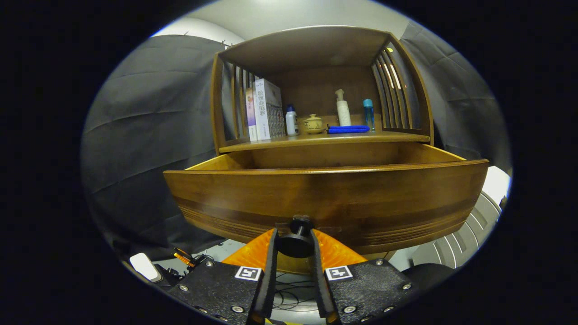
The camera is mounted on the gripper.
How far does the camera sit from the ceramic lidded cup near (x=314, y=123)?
Roughly 51.5 centimetres from the viewpoint.
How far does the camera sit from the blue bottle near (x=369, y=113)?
Roughly 48.3 centimetres from the viewpoint.
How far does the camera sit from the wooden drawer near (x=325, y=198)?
Roughly 13.5 centimetres from the viewpoint.
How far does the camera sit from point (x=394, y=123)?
Roughly 42.1 centimetres from the viewpoint.
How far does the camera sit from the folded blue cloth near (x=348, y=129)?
Roughly 45.3 centimetres from the viewpoint.
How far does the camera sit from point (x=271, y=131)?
Roughly 48.8 centimetres from the viewpoint.
